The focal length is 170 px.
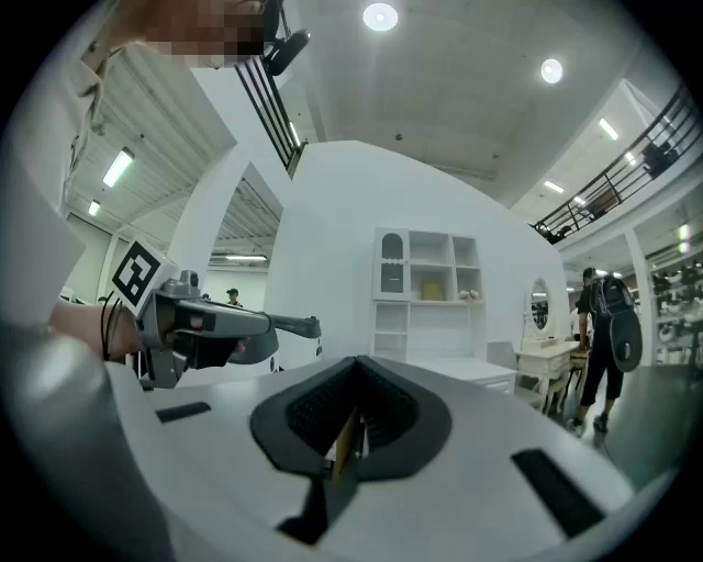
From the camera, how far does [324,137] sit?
3016 millimetres

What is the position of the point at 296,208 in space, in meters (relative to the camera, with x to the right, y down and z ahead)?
(-0.719, -0.891, 1.912)

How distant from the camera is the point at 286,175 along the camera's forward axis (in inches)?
71.93

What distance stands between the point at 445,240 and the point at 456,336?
0.91 m

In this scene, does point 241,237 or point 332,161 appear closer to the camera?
point 332,161

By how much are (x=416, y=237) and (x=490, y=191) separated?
16.162 feet

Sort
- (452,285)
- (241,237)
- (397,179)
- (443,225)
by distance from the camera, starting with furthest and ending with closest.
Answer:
(241,237) > (397,179) > (443,225) > (452,285)

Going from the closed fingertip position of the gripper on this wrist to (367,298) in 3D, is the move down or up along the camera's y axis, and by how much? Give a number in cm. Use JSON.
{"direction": "down", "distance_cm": 12.1}

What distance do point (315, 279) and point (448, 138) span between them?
5.05 m

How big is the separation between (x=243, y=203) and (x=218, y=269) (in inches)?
142.70

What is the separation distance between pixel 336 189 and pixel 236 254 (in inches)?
141.82

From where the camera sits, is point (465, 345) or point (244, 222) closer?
point (465, 345)

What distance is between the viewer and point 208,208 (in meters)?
0.86

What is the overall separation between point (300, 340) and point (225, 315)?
2.996 feet

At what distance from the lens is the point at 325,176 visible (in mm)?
1996

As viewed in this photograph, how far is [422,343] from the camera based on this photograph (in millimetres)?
1389

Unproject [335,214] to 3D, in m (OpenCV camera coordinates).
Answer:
(-0.207, -0.740, 1.811)

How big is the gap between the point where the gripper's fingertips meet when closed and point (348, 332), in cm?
144.6

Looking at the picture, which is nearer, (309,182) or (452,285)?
(452,285)

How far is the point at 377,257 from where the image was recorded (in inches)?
53.49

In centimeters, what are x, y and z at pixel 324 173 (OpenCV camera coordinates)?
(-39.6, -143.2, 201.3)

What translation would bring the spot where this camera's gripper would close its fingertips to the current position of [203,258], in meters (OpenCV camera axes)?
(-0.996, -0.194, 0.777)

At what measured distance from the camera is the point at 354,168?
198.2 cm

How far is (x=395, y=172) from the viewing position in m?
1.89

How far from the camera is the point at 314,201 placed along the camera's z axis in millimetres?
1899

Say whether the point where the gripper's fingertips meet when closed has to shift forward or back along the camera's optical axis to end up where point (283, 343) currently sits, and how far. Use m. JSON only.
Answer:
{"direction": "forward", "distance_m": 0.818}

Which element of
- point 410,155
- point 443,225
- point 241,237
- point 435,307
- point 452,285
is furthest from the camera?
point 410,155
